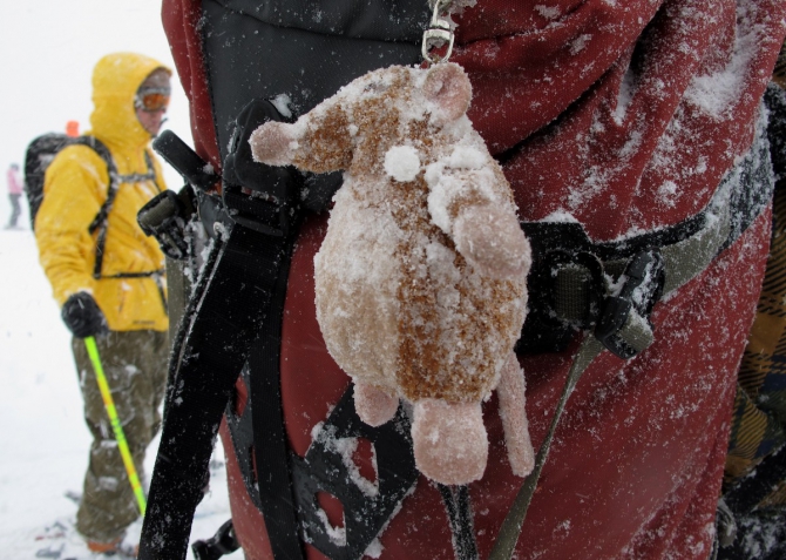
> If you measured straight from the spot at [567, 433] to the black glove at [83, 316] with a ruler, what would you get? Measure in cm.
Roughly 202.6 cm in a straight line.
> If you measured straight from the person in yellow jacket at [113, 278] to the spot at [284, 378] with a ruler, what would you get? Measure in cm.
Roughly 195.4 cm in a straight line.
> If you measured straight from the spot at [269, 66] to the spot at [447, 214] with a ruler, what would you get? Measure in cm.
Roughly 40.2 cm in a straight line.
